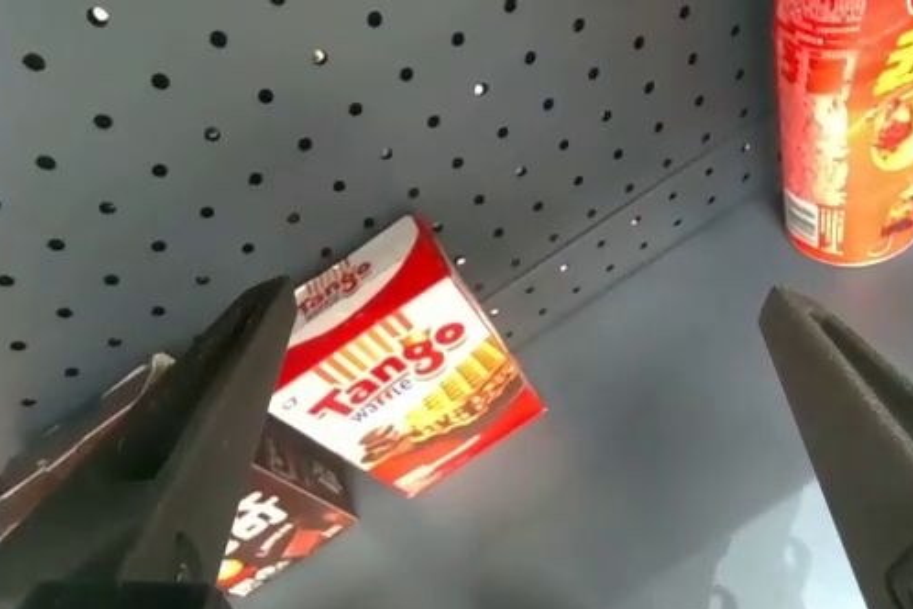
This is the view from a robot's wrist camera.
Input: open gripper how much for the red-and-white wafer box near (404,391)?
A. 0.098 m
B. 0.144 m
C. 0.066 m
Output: A
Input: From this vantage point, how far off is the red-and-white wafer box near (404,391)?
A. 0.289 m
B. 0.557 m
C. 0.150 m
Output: A
